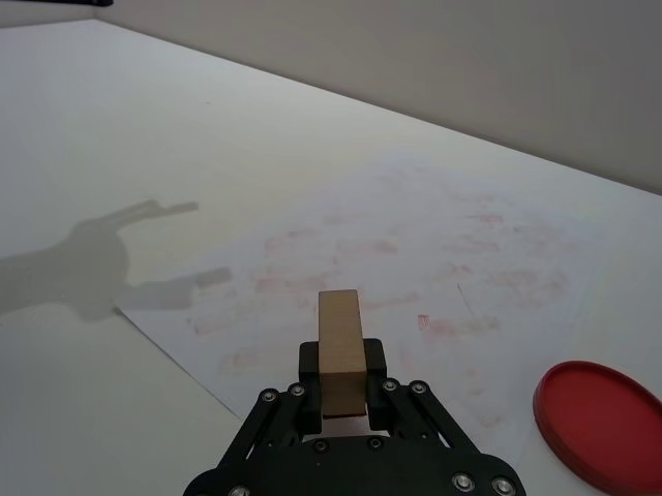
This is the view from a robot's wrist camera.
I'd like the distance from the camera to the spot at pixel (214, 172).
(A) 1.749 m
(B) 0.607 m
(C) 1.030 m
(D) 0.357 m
D
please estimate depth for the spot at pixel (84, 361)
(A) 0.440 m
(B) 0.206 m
B
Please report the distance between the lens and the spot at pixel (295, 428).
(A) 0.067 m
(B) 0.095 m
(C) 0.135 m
C
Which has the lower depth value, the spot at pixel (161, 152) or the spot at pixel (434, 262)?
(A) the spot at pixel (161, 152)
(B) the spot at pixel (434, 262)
B
